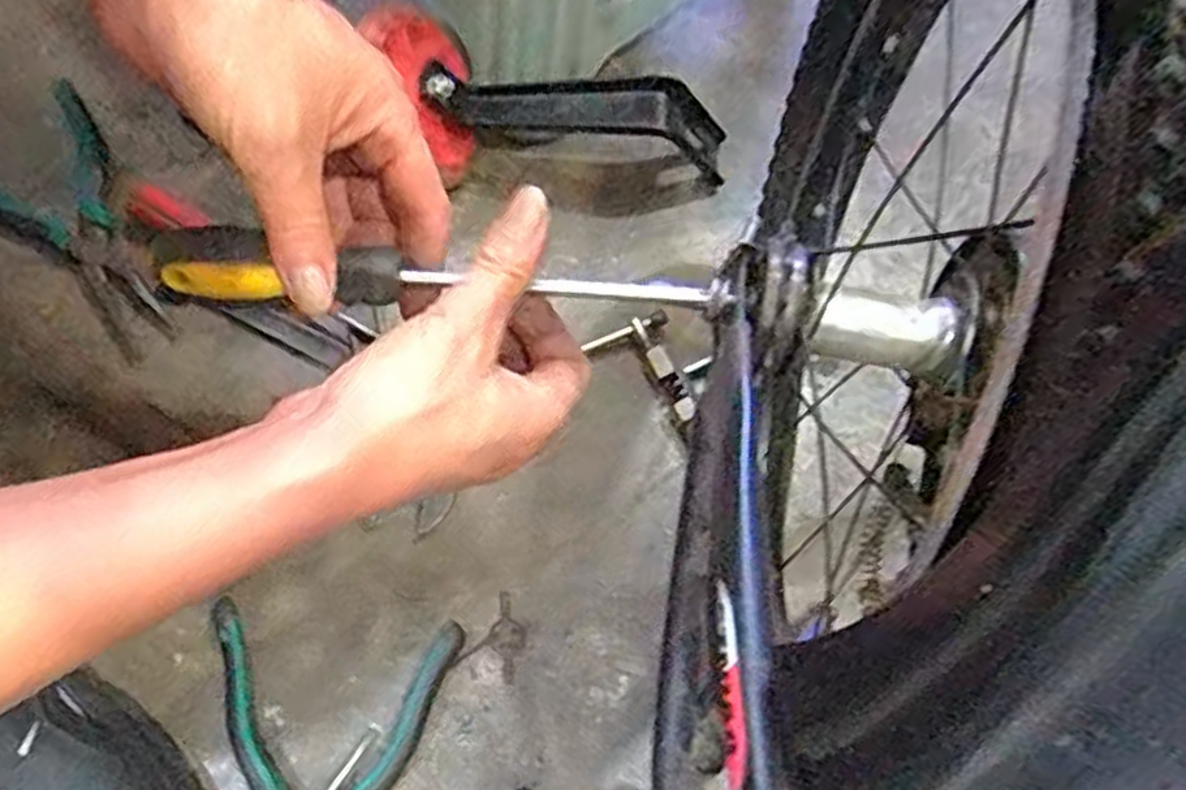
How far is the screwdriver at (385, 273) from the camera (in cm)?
33.7
